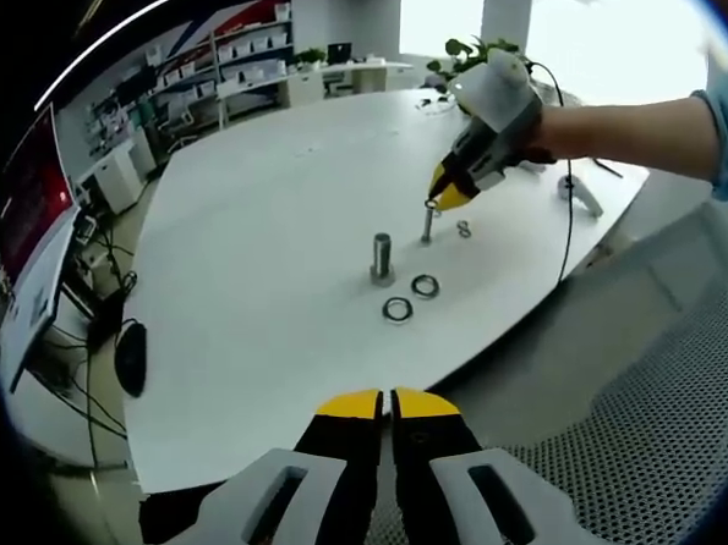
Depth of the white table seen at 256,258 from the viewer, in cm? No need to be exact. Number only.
37
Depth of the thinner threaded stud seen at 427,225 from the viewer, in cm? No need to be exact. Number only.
35
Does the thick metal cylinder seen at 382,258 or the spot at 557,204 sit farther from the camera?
spot at 557,204
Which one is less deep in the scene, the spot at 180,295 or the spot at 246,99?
spot at 180,295
